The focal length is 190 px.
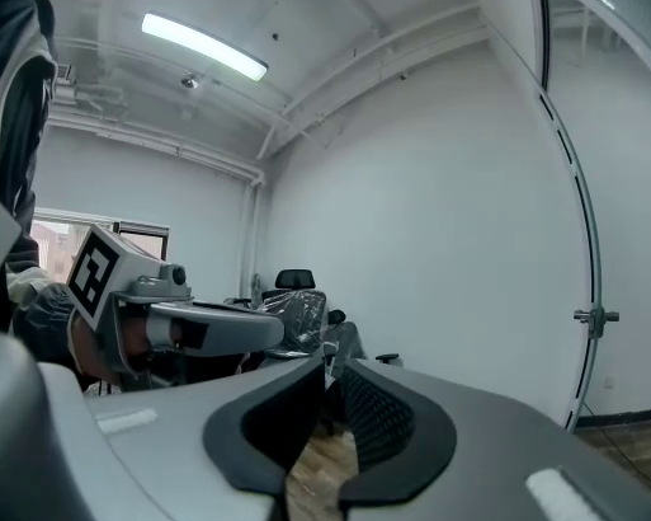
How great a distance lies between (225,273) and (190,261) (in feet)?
1.637

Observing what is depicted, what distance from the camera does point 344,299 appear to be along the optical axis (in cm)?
181.3

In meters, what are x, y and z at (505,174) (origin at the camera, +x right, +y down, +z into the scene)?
(1.177, -0.585, 0.910)

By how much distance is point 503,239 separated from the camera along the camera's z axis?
93.3 centimetres

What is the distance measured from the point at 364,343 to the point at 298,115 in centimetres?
279.2

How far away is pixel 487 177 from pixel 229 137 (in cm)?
321.9

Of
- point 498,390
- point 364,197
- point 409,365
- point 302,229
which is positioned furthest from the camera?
point 302,229

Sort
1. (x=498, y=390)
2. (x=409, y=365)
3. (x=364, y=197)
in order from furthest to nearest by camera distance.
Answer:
(x=364, y=197) → (x=409, y=365) → (x=498, y=390)

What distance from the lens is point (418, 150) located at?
1.401 meters

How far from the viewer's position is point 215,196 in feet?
8.296

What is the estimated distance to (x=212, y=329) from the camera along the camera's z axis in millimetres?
122

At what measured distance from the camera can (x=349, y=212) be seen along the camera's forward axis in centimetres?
187.4

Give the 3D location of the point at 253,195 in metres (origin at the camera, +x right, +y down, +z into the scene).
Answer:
(-1.143, -1.033, 2.870)

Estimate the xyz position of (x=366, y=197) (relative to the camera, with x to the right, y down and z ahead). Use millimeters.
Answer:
(380, -598, 1745)

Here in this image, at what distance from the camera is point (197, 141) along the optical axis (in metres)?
2.117

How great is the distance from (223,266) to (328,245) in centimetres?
158.2

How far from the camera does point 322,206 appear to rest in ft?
7.040

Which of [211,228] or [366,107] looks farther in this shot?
[211,228]

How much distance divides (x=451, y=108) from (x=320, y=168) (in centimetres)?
153.9

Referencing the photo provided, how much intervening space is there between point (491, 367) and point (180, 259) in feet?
10.944

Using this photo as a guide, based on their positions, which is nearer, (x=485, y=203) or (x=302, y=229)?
(x=485, y=203)

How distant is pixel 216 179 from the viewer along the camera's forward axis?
2.530m

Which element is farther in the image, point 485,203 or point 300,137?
point 300,137
